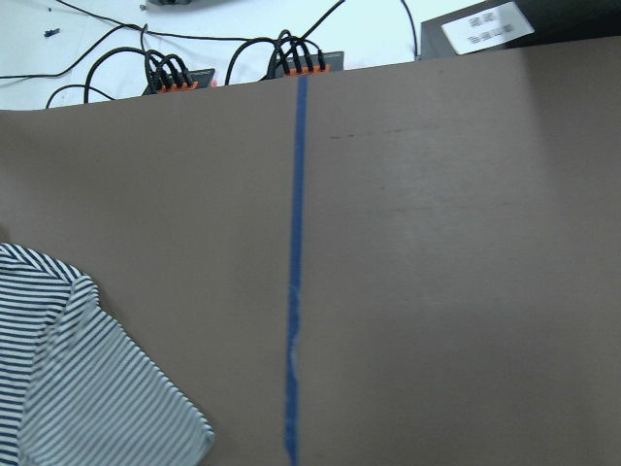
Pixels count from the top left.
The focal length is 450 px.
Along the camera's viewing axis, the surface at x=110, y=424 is 35.8 cm out.
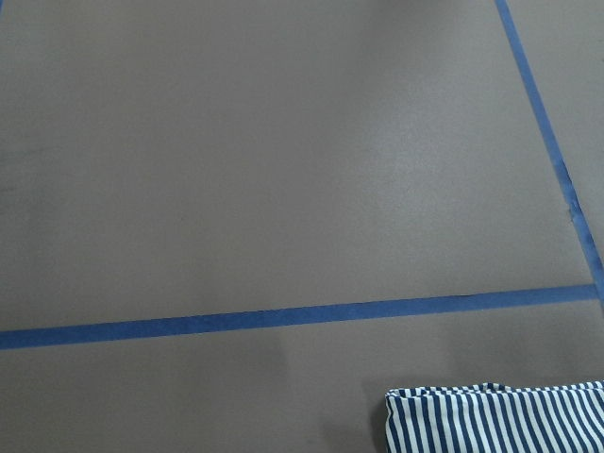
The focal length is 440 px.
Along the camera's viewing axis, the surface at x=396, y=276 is 27.1 cm out.
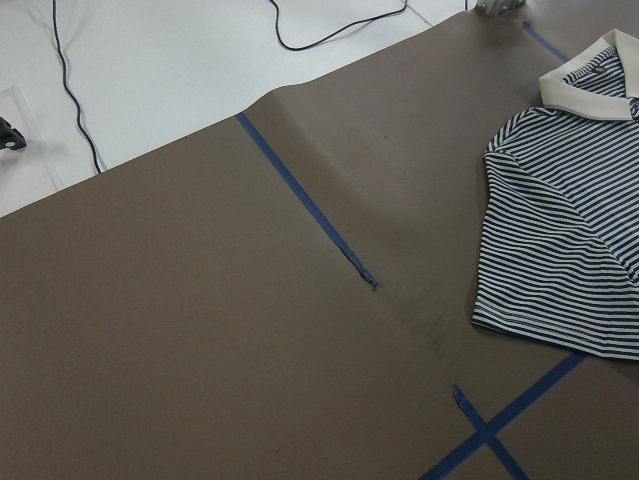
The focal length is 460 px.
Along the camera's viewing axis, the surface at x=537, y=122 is 52.7 cm out.
